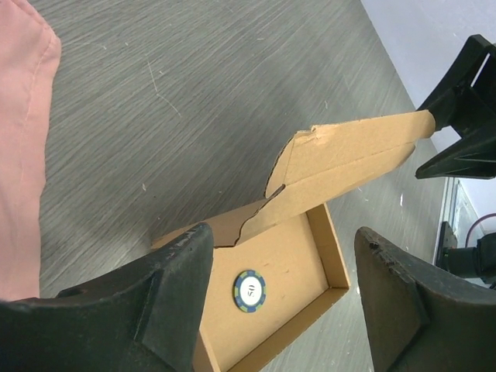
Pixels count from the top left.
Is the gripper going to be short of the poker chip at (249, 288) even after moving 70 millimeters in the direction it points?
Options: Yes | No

No

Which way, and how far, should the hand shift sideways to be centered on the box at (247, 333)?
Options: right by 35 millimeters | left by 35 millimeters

left by 35 millimeters

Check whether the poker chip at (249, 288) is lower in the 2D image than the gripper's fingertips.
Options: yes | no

yes

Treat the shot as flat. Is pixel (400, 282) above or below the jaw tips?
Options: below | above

below

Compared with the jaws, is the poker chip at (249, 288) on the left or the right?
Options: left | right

left

